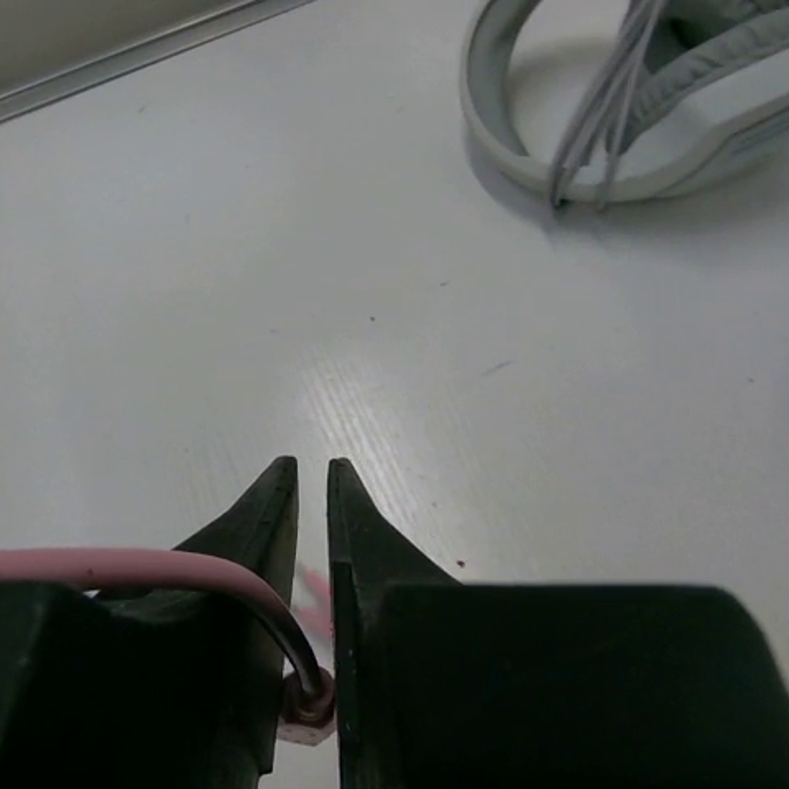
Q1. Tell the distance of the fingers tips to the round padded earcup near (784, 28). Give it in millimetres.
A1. 321 millimeters.

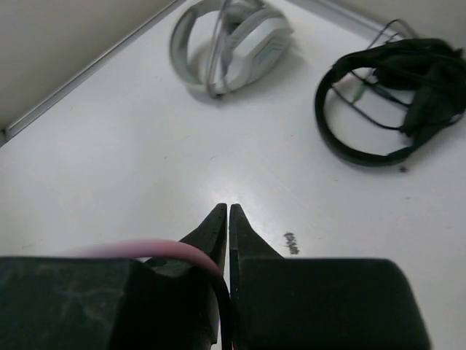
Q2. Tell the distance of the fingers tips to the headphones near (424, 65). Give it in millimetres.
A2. 330 millimeters.

